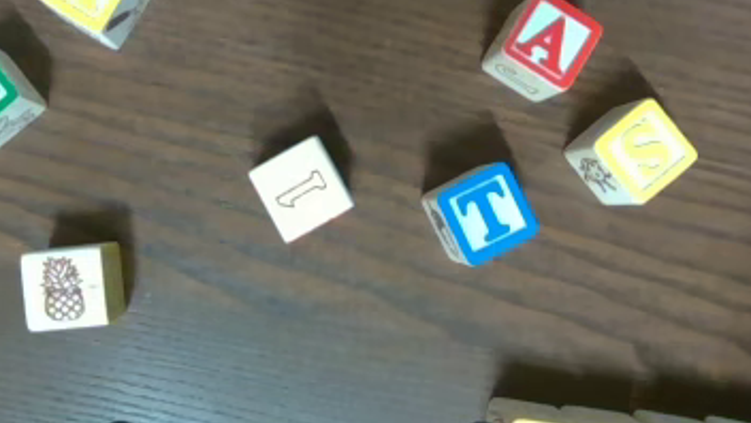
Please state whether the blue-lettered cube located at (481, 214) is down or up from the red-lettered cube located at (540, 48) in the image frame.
down

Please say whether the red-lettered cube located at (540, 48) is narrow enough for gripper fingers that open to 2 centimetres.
no

